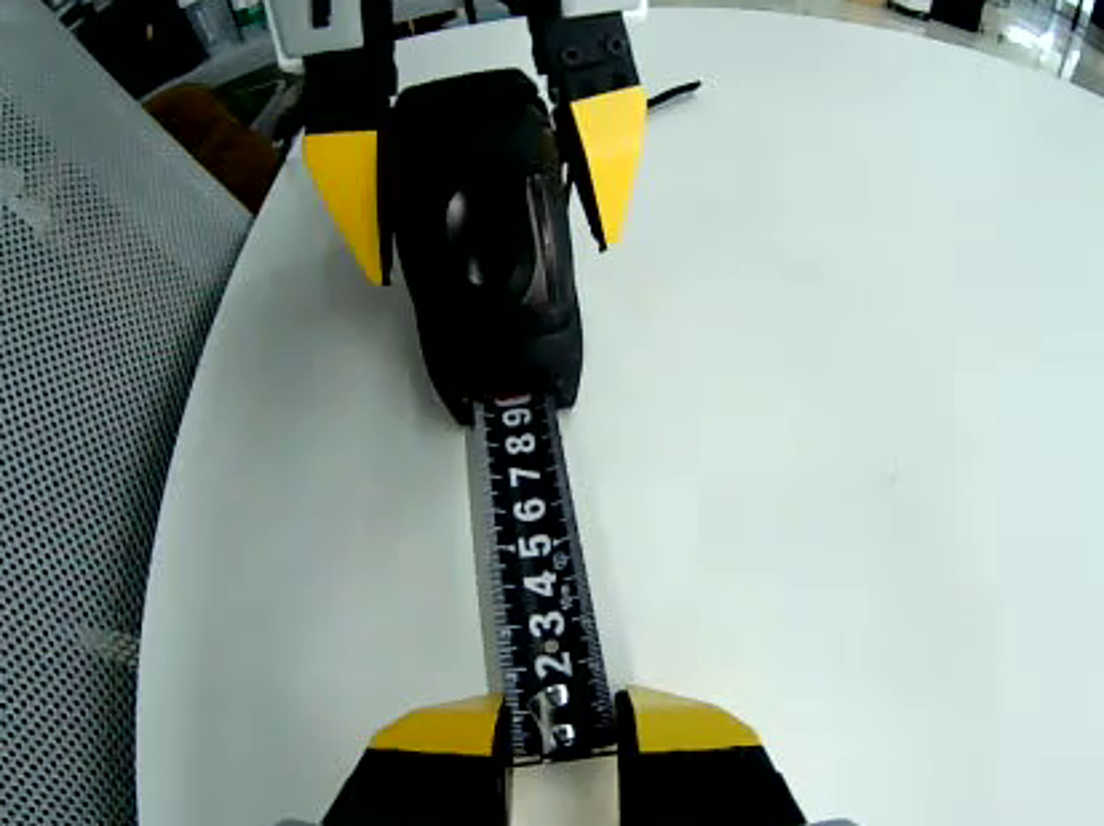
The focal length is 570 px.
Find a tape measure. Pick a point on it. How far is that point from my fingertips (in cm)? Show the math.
Where the fingertips would meet: at (563, 691), depth ≈ 12.5 cm
Tape measure: at (546, 656), depth ≈ 11.8 cm
Ahead = object depth - fingertip depth = 11.8 - 12.5 = -0.7 cm
Right of the fingertips ≈ -0.4 cm
Down from the fingertips ≈ -1.2 cm
Total distance = √(ahead² + right² + down²) = √((-0.7)² + (-0.4)² + (-1.2)²) = 1.4 cm
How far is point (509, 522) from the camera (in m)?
0.13
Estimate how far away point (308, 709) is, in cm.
12.8
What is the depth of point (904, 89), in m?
0.31
